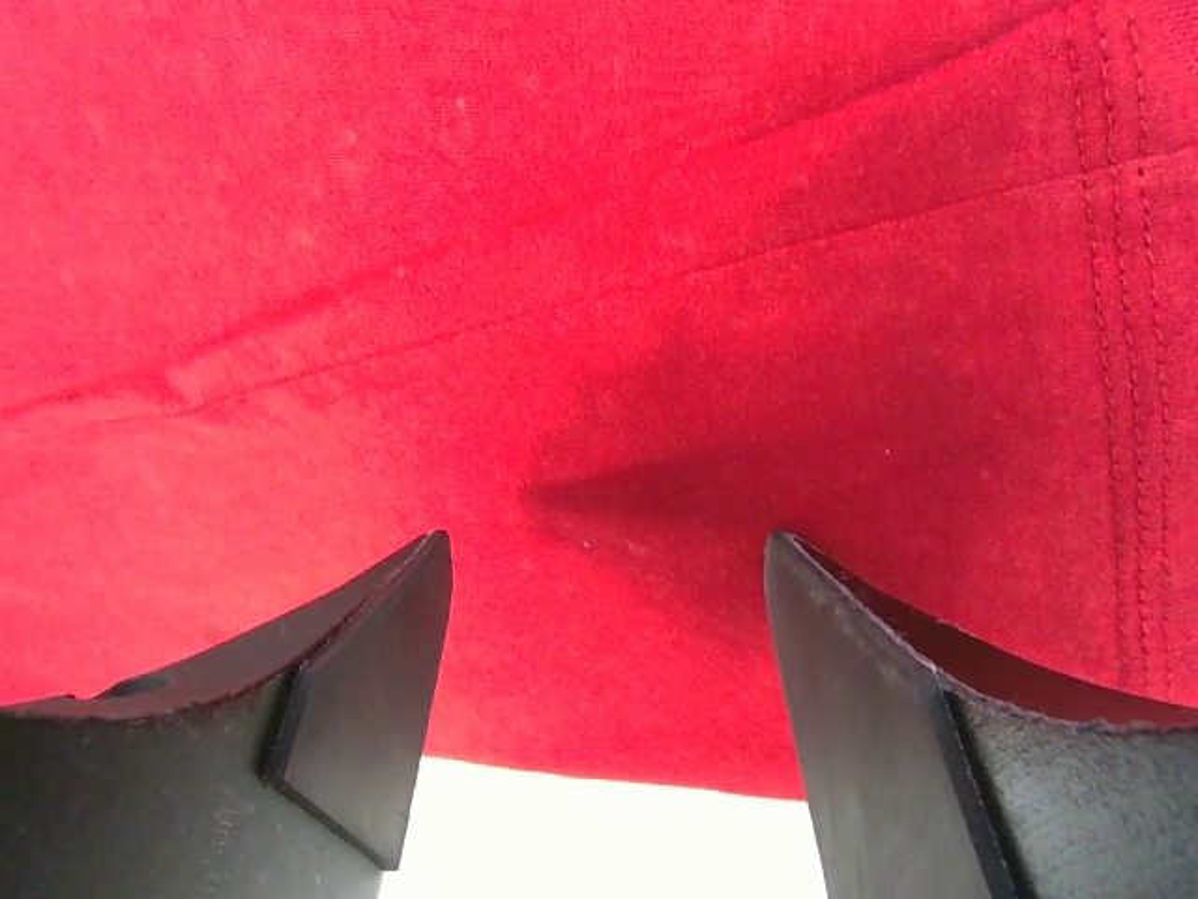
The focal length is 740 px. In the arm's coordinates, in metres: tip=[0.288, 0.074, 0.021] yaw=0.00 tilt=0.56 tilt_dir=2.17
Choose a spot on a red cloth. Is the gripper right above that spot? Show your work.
Red cloth: pixel (609, 291)
Where the gripper would land: (626, 522)
Offset right in the picture ≈ -0.003 m
Offset up in the picture ≈ 0.050 m
Picture right, in the arm's axes = (cos(yaw), sin(yaw)) = (cos(0.00), sin(0.00)) = (1.000, 0.000)
Picture up, in the arm's axes = (-sin(yaw), cos(yaw)) = (0.000, 1.000)
Move = offset right · picture right + offset up · picture up = -0.003 · (1.000, 0.000) + 0.050 · (0.000, 1.000) = (-0.003, 0.050) m
New position = tip + move = (0.288, 0.074) + (-0.003, 0.050) = (0.285, 0.124) m
Distance to move = √((-0.003)² + 0.050²) = 0.050 m
Lined up (within 0.02 m)? 0.050 ≥ 0.02, so no
